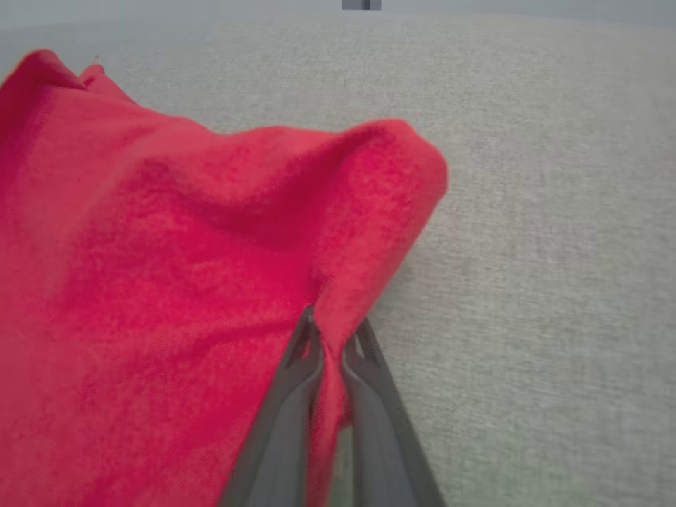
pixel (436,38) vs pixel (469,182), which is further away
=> pixel (436,38)
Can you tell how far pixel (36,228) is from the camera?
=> 0.140 metres
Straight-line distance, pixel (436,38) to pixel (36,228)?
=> 0.269 metres
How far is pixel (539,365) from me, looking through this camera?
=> 0.113 metres
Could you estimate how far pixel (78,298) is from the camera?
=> 0.115 metres
